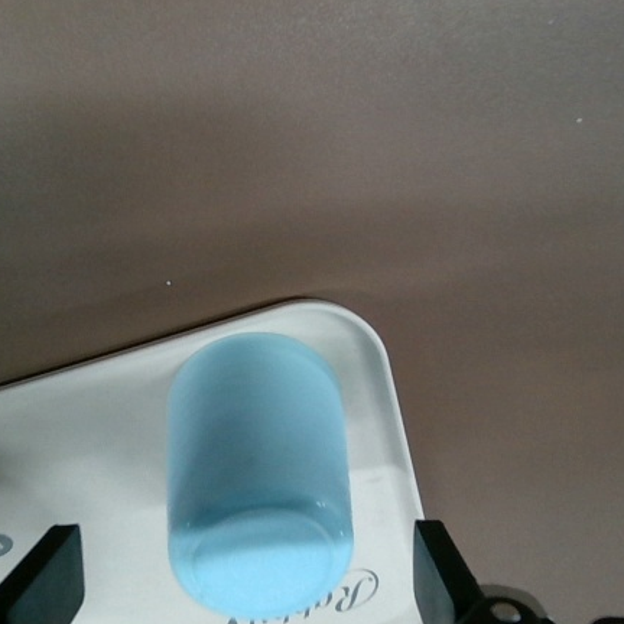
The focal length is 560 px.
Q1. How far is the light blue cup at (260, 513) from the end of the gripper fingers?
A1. Close to 1.0 cm.

